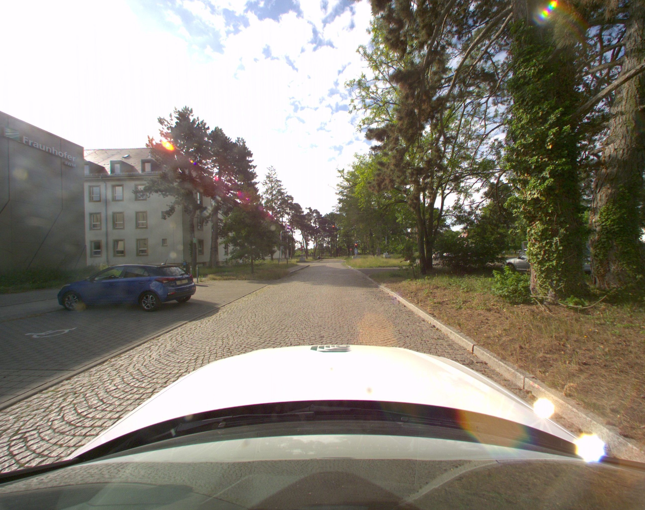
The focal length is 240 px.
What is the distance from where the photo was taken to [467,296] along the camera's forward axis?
20.6ft

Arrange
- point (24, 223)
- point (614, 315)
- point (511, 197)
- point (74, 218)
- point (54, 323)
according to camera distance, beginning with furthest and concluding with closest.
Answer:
1. point (74, 218)
2. point (24, 223)
3. point (54, 323)
4. point (511, 197)
5. point (614, 315)

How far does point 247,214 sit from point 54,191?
12614 mm

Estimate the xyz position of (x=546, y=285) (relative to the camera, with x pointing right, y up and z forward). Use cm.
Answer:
(436, -62, 480)

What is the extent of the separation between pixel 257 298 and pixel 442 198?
42.0ft

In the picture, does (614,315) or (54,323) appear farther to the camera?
(54,323)

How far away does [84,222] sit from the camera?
1839cm

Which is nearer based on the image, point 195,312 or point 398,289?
point 195,312

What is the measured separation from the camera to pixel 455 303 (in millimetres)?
6015

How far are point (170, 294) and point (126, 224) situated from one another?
101ft

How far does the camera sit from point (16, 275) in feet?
43.2

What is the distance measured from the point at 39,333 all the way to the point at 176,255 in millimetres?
27832

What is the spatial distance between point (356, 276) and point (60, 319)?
14206 mm

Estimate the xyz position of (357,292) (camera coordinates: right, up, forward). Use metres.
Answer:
(1.18, -1.52, 9.48)

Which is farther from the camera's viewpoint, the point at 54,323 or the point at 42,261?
the point at 42,261

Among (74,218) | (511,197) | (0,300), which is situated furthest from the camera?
(74,218)

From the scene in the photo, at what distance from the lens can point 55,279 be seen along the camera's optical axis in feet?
45.1

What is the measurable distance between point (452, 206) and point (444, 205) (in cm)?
52

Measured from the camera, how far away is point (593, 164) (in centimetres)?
489

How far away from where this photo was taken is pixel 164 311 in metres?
7.60

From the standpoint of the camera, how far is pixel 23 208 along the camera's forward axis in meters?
14.8

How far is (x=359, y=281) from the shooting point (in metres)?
13.7

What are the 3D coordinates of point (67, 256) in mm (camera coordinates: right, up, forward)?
(-18444, -235, 17153)
